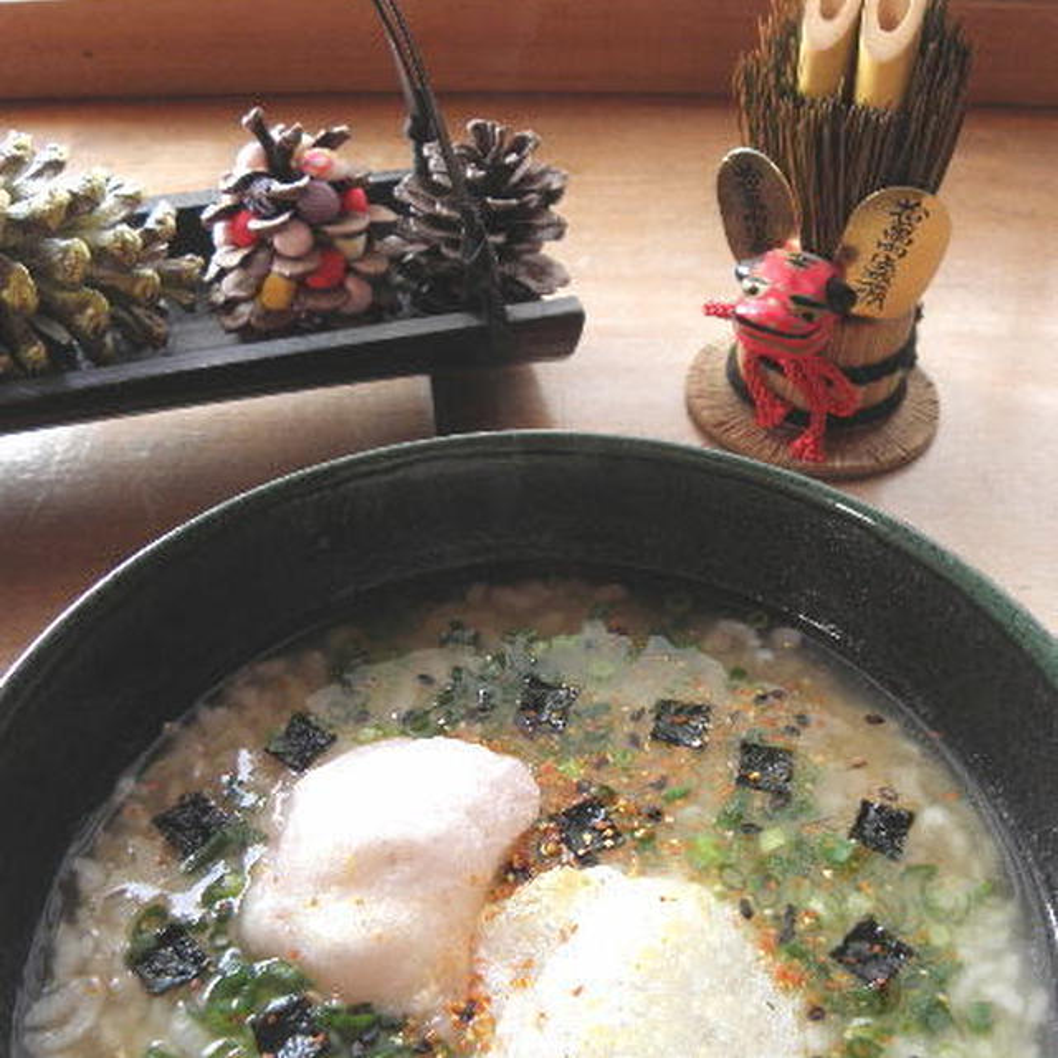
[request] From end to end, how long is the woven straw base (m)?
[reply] Estimated 0.059 metres.
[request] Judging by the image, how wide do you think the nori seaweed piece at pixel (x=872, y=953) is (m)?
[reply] Approximately 0.011 metres.
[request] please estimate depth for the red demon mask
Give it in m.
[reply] Roughly 0.501 metres.
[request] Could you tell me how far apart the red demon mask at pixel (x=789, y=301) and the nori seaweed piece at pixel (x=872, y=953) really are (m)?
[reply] Around 0.158 metres, point to point.
